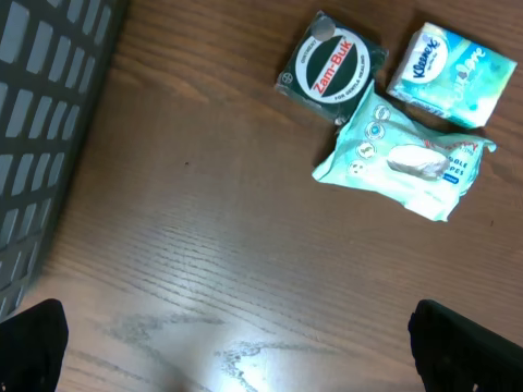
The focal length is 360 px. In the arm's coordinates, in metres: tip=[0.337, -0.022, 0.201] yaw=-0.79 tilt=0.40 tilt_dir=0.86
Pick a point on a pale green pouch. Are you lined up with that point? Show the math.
Pale green pouch: at (398, 159)
Going straight down, the gripper lands at: (242, 221)
Offset right in the picture ≈ 0.121 m
Offset up in the picture ≈ 0.052 m
Picture right, in the arm's axes = (cos(yaw), sin(yaw)) = (cos(-0.79), sin(-0.79)) = (0.704, -0.710)
Picture up, in the arm's axes = (-sin(yaw), cos(yaw)) = (0.710, 0.704)
Move = offset right · picture right + offset up · picture up = 0.121 · (0.704, -0.710) + 0.052 · (0.710, 0.704) = (0.122, -0.049) m
New position = tip + move = (0.337, -0.022) + (0.122, -0.049) = (0.459, -0.071) m
Length of the move = √(0.122² + (-0.049)²) = 0.131 m
Lined up (within 0.02 m)? 0.131 ≥ 0.02, so no
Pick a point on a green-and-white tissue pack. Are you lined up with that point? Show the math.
Green-and-white tissue pack: at (453, 74)
Going straight down, the gripper lands at: (242, 221)
Offset right in the picture ≈ 0.156 m
Offset up in the picture ≈ 0.115 m
Picture right, in the arm's axes = (cos(yaw), sin(yaw)) = (cos(-0.79), sin(-0.79)) = (0.704, -0.710)
Picture up, in the arm's axes = (-sin(yaw), cos(yaw)) = (0.710, 0.704)
Move = offset right · picture right + offset up · picture up = 0.156 · (0.704, -0.710) + 0.115 · (0.710, 0.704) = (0.191, -0.030) m
New position = tip + move = (0.337, -0.022) + (0.191, -0.030) = (0.528, -0.052) m
Length of the move = √(0.191² + (-0.030)²) = 0.193 m
Lined up (within 0.02 m)? 0.193 ≥ 0.02, so no
